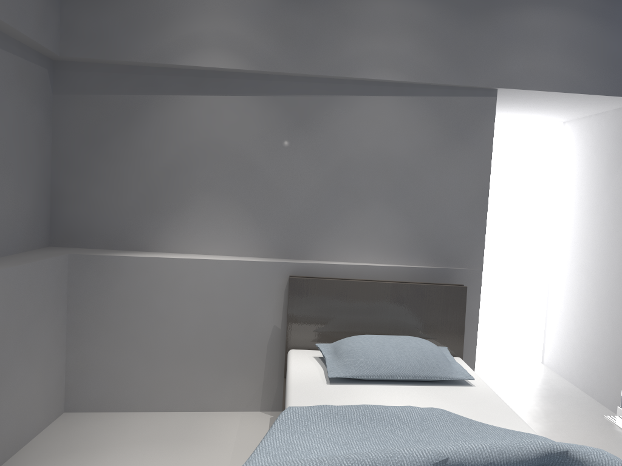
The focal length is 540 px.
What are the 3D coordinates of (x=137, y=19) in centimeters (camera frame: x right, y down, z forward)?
(-98, -121, 306)

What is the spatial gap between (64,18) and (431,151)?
2.25 meters

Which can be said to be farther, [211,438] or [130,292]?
[130,292]

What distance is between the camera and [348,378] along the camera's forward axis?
2.60 metres

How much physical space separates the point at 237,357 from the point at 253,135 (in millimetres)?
1319

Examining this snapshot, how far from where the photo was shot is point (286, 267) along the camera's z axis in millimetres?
3148

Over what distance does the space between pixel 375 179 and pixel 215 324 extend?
128 cm

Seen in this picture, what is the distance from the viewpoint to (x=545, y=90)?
3.24 m

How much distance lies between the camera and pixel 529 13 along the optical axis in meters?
3.20

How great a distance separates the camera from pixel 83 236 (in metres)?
3.24

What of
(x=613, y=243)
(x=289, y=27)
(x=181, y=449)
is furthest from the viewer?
(x=613, y=243)

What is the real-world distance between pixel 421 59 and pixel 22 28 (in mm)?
2122

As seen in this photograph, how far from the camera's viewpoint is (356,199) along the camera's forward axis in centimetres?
327

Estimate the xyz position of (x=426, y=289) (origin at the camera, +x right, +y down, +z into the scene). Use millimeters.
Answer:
(663, 327, 3104)

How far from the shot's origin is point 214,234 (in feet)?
10.7

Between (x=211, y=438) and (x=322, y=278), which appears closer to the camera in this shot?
(x=211, y=438)

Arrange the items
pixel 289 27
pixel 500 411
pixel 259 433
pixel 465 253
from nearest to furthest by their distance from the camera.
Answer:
pixel 500 411 < pixel 259 433 < pixel 289 27 < pixel 465 253

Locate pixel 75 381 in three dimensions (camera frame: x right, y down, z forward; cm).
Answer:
(-133, 84, 303)

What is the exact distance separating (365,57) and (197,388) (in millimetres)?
2171

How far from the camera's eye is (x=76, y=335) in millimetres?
3006

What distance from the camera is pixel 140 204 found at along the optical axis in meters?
3.23

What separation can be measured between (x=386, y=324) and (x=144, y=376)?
1.42 meters
